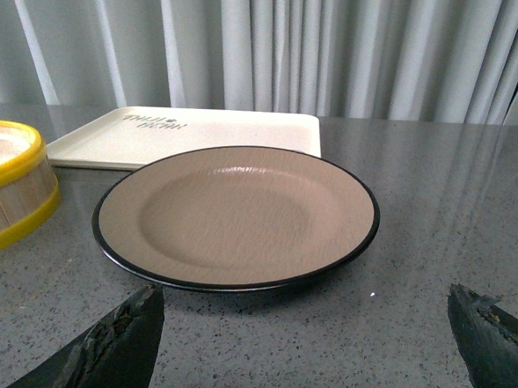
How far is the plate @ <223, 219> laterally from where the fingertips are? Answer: It comes to 50 mm left.
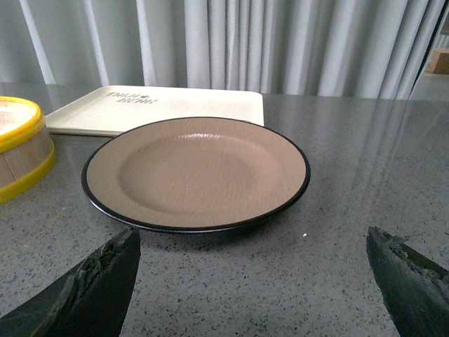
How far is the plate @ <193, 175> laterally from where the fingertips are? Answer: It comes to 43 mm left.
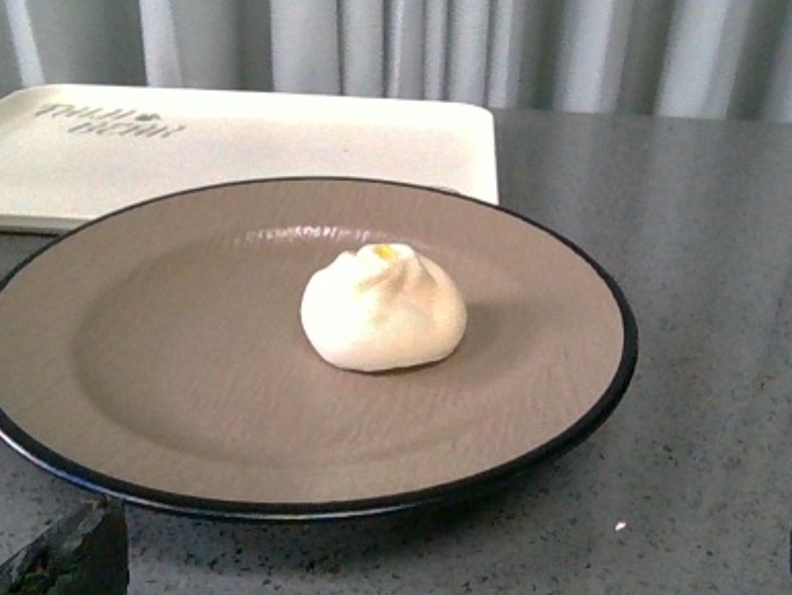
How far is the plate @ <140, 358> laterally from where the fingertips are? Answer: It comes to 93 mm left.
